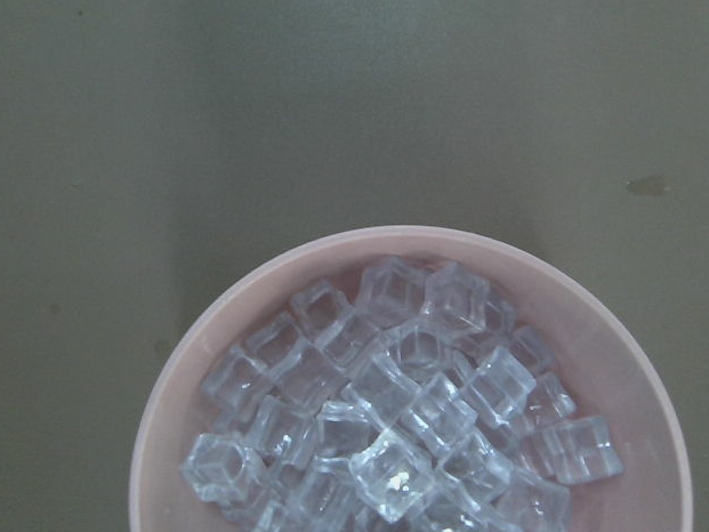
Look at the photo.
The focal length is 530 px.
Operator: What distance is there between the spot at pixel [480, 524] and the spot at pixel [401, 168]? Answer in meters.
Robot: About 0.178 m apart.
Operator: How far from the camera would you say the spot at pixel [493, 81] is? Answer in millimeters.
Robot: The camera is 287 mm from the spot at pixel [493, 81].
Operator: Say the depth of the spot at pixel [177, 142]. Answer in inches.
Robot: It's 11.5 in away.
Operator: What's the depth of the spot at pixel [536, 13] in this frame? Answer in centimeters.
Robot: It's roughly 28.6 cm from the lens.
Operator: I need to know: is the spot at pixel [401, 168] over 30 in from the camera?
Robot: no
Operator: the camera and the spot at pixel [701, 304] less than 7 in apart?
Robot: no
